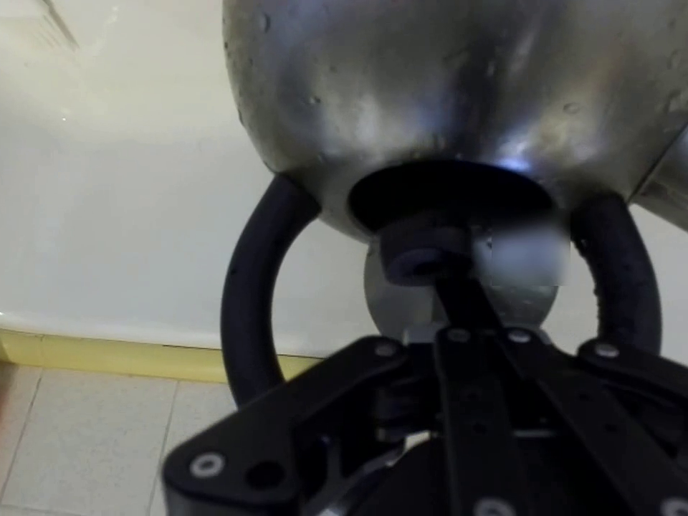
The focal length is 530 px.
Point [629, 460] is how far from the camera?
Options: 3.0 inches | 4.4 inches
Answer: 3.0 inches
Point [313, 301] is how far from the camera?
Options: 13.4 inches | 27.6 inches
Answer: 13.4 inches
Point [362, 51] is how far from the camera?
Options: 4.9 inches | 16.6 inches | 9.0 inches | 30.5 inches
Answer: 4.9 inches
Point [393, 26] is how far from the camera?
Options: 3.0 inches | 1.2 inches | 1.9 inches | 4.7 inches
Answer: 4.7 inches
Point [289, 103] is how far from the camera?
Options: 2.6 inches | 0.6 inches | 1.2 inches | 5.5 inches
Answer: 5.5 inches
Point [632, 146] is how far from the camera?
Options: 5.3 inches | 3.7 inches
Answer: 5.3 inches
